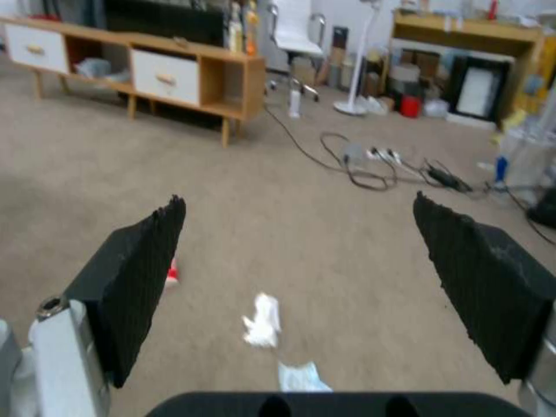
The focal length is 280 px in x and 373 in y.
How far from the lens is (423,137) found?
2.402 metres

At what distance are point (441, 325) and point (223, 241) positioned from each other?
713mm

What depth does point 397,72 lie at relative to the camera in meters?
3.240

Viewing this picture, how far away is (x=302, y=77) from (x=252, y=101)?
2.126m

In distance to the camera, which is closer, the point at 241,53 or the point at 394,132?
the point at 241,53

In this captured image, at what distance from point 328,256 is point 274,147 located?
90.7cm

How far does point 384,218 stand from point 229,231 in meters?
0.694

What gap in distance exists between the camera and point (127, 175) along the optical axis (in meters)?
1.276

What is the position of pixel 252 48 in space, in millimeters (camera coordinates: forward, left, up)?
(1687, 157, 721)

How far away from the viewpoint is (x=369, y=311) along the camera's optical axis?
827 millimetres

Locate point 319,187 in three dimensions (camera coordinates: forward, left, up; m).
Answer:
(1.419, -0.209, 0.078)

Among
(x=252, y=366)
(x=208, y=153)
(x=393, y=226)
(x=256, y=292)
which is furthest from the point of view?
(x=208, y=153)

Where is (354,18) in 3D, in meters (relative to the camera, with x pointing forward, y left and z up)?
(4.004, -1.079, 2.030)

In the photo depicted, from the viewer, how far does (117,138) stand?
1608 mm

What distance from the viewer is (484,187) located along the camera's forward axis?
5.530ft

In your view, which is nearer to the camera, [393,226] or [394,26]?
[393,226]

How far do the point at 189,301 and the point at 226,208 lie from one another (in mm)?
442

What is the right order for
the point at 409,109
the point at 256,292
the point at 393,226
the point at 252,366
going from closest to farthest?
the point at 252,366 → the point at 256,292 → the point at 393,226 → the point at 409,109

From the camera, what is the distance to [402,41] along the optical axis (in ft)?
11.863

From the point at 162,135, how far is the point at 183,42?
1.432 feet

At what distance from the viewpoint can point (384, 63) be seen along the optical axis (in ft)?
10.855

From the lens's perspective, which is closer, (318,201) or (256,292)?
(256,292)

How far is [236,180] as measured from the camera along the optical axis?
1365mm
